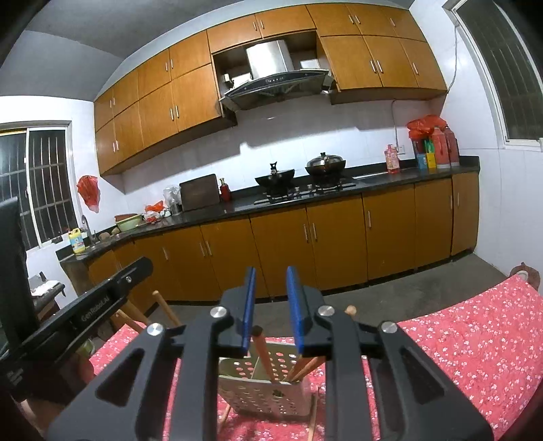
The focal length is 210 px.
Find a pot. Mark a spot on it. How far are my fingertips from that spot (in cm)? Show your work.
Where the fingertips would meet: at (272, 278), depth: about 12.9 cm
Pot: at (325, 164), depth: about 142.1 cm
Forward = object depth - fingertip depth = 142.1 - 12.9 = 129.2 cm
Right of the fingertips: about 38.9 cm
Down from the fingertips: about -44.2 cm
Total distance = sqrt(forward^2 + right^2 + down^2) = sqrt(129.2^2 + 38.9^2 + (-44.2)^2) = 142.0 cm
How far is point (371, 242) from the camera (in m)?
1.312
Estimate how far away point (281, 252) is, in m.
1.412
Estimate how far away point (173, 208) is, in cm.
196.2
